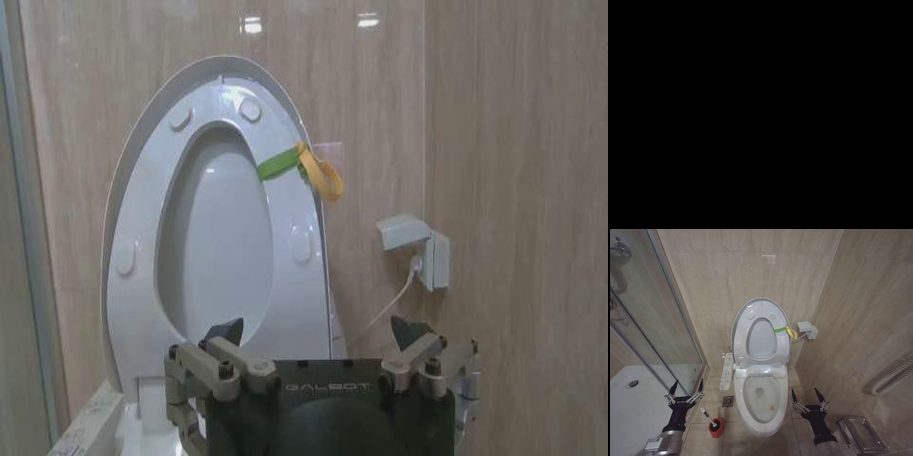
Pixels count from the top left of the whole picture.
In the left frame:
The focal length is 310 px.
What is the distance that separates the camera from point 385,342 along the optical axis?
2.714 ft

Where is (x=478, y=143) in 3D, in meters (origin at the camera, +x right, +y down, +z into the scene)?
(0.353, -0.141, 0.630)

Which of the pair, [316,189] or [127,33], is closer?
[316,189]

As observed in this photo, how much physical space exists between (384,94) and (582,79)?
45.4cm

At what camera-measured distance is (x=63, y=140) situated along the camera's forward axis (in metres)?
0.819

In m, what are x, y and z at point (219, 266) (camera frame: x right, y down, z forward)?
(-0.158, 0.043, 0.549)

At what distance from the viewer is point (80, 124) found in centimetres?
81.7

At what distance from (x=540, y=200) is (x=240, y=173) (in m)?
0.491

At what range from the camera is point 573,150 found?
401 millimetres

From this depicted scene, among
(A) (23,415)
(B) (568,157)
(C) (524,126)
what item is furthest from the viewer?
(A) (23,415)

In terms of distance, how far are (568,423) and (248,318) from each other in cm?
49.3

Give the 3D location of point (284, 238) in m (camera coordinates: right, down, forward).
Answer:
(-0.036, 0.005, 0.489)

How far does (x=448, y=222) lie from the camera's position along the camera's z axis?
762mm

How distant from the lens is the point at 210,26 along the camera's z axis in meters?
0.799

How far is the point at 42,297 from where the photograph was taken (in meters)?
0.830

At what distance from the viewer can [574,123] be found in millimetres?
398

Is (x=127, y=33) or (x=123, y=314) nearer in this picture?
(x=123, y=314)

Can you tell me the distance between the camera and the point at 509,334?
553 mm

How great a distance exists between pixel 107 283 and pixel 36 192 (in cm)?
53.0

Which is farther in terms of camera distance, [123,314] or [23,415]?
[23,415]

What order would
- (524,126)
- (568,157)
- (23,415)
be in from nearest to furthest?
(568,157) → (524,126) → (23,415)

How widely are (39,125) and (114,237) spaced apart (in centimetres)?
55.2

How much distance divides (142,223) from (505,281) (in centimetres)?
64.7
